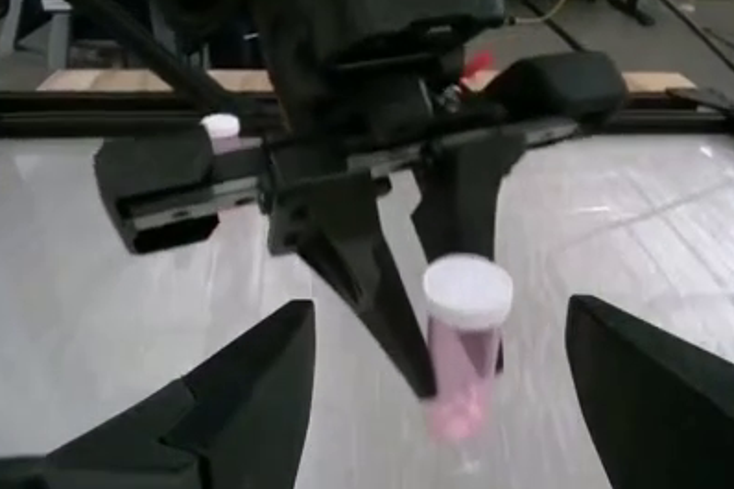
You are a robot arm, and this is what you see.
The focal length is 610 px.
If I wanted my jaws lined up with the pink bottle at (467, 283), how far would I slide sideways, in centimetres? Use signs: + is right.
+0.9

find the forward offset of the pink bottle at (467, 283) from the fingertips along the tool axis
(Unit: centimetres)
6.0

